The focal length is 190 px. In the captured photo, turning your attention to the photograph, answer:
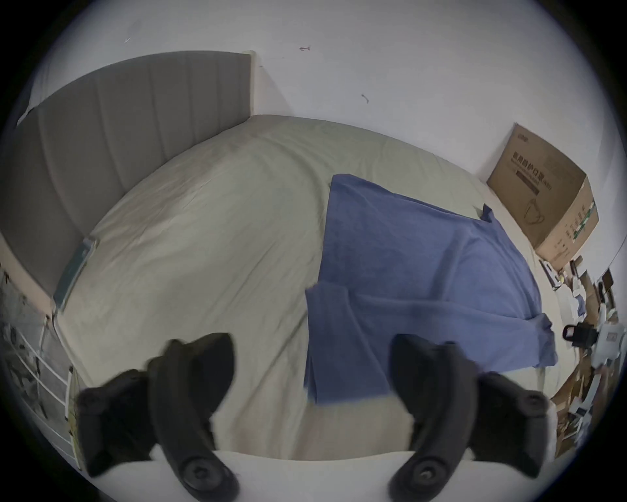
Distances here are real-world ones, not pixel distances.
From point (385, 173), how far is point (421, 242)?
0.250 m

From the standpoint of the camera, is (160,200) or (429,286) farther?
(160,200)

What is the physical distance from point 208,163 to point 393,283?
1.565 feet

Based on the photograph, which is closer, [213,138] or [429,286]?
[429,286]

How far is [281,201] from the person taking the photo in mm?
307

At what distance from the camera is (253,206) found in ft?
0.961

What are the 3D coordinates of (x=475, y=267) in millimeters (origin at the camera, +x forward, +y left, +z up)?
(280, -326, -31)

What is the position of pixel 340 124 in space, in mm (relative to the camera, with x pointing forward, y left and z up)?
(788, -133, 641)

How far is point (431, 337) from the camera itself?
0.620ft

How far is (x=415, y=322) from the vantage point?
7.88 inches

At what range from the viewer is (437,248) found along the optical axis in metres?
0.292

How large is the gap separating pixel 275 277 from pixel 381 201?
0.261 meters

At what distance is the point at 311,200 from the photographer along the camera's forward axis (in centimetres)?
32.1

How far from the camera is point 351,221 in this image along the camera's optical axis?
297 mm

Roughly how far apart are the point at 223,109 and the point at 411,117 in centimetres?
89.5

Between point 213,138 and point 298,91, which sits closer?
point 213,138

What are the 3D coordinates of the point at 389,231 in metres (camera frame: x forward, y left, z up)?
(0.298, -0.128, 0.035)

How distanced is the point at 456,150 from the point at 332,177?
956 millimetres

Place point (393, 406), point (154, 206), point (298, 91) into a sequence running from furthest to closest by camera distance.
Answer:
point (298, 91) → point (154, 206) → point (393, 406)

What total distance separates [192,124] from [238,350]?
67.9cm

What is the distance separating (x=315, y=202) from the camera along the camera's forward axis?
1.038ft

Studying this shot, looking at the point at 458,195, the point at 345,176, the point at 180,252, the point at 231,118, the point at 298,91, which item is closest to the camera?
the point at 180,252

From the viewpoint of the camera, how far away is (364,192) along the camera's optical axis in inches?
14.07
